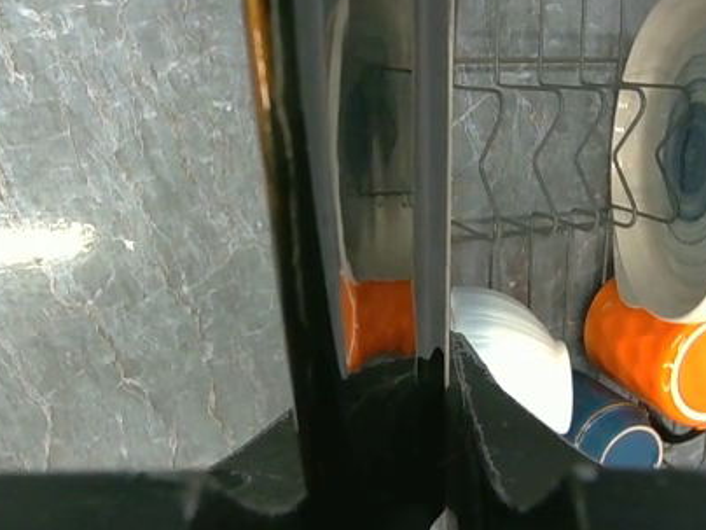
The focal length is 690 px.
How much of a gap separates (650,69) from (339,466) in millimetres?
397

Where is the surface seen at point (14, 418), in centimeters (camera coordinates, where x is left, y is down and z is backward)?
(19.3, 8.8, -41.2)

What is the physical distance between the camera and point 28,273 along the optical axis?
393 millimetres

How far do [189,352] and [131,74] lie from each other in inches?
6.49

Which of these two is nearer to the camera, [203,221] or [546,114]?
[203,221]

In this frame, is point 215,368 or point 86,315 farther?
point 215,368

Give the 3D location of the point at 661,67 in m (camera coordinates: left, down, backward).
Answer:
(-0.186, -0.119, -0.393)

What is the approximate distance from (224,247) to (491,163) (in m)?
0.179

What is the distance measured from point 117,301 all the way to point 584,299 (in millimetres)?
316

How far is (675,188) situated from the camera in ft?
1.272

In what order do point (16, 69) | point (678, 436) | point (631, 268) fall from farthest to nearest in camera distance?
point (678, 436) > point (631, 268) > point (16, 69)

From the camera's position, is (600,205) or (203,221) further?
(600,205)

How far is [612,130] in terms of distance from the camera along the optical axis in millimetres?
461

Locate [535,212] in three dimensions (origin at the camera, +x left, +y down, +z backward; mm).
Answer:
(-126, -36, -461)

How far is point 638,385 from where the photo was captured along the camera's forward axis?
41.8cm

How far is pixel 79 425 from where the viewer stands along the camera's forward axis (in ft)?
1.385

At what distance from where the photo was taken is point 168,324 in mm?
420

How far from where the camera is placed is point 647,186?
1.359 ft

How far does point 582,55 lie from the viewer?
439mm

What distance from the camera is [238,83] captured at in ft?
1.291

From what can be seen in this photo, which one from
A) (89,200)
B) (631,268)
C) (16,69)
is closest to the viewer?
(16,69)

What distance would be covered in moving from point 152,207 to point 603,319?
0.296 metres

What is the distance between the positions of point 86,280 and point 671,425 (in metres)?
0.406
